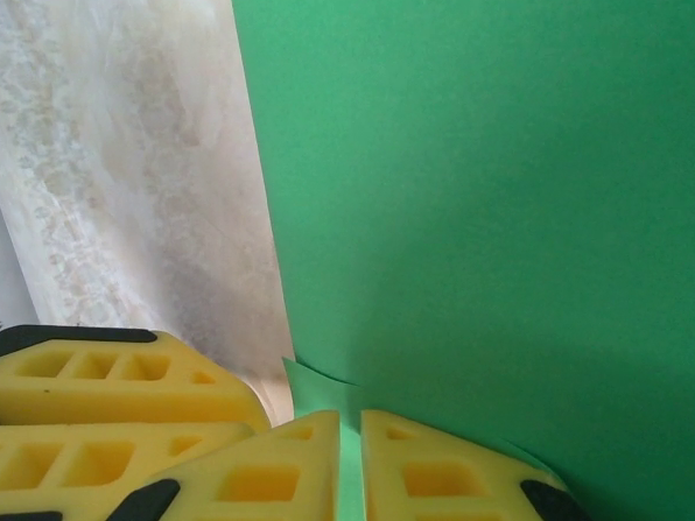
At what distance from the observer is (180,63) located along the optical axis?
0.353 feet

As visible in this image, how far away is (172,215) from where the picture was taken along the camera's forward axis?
13.8 cm

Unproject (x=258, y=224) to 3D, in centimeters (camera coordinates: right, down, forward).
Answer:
(-2.0, -0.8, 10.4)

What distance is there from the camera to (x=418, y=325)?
74 mm

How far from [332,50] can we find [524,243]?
4.0 cm

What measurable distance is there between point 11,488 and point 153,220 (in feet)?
0.304

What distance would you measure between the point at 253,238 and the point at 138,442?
0.157ft

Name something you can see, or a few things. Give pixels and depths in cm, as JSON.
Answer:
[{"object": "paper", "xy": [500, 206], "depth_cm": 5.7}]

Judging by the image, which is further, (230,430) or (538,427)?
(230,430)

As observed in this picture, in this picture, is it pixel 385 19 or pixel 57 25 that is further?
pixel 57 25

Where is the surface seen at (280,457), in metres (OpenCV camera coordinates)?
(-0.010, 0.030, 0.070)

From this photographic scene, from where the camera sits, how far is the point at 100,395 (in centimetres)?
9.4

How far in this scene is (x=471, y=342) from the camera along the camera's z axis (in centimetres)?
6.7

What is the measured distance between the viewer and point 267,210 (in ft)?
0.325

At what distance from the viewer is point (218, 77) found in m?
0.097

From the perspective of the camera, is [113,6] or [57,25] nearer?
[113,6]

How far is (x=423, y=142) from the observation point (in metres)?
0.062

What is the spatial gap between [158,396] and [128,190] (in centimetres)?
9.1
